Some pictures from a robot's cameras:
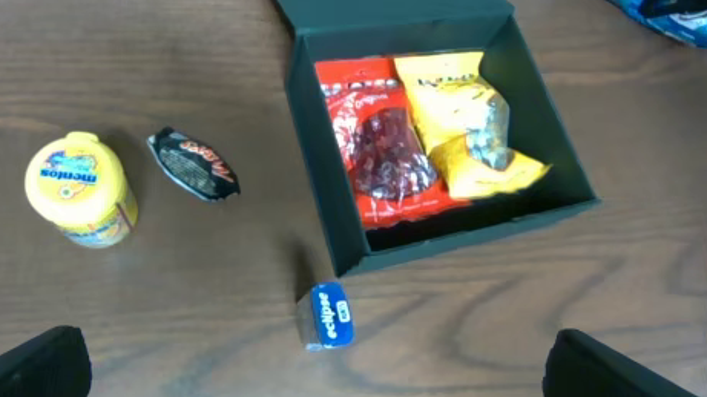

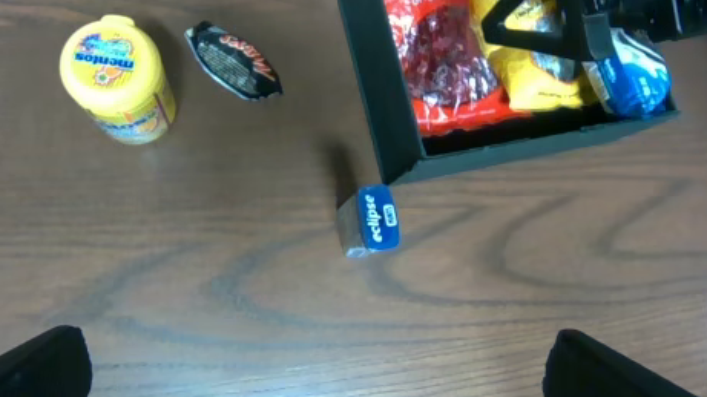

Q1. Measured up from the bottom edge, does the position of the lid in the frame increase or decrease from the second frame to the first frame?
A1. decrease

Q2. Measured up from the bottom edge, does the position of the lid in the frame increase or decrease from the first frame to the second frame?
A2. increase

